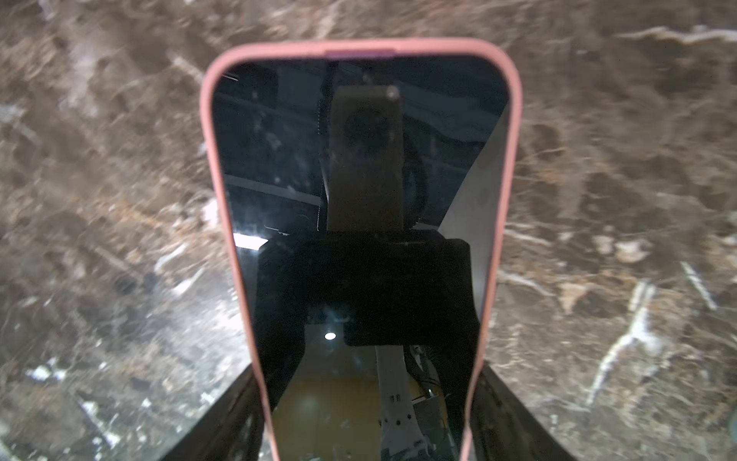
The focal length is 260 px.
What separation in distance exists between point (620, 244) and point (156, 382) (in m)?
0.269

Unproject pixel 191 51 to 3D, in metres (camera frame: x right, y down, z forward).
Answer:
(-0.090, -0.084, 0.131)

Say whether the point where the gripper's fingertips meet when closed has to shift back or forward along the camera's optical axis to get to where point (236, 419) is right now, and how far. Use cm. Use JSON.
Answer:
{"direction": "back", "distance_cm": 2.3}

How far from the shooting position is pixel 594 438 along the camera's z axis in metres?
0.145

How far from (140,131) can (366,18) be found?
0.426 feet

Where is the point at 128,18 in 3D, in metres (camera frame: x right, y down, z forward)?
(-0.122, -0.100, 0.130)

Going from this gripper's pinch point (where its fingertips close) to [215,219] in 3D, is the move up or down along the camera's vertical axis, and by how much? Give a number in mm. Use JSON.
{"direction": "up", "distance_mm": 55}

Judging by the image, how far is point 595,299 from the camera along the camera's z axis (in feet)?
0.446

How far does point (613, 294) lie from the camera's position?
0.135 m

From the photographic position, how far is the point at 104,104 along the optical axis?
0.447ft

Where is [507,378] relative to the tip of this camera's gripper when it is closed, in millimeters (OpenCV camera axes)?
(79, 28, 49)

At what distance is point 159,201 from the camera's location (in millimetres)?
141

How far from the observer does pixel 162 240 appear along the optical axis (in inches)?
5.65

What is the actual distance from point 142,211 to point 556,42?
0.227 meters

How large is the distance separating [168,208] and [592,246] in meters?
0.226

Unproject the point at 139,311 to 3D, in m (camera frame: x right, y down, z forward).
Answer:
(-0.133, 0.045, 0.149)

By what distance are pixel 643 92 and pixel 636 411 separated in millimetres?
158

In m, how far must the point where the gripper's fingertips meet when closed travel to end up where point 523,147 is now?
0.123

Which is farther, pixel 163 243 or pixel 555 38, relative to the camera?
pixel 163 243

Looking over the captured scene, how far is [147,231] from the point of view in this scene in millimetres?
143

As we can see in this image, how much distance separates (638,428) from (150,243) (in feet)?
0.951

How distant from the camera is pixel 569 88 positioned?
12.4cm

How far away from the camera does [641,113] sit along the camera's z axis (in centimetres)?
12.4

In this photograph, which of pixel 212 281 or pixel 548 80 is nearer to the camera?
pixel 548 80
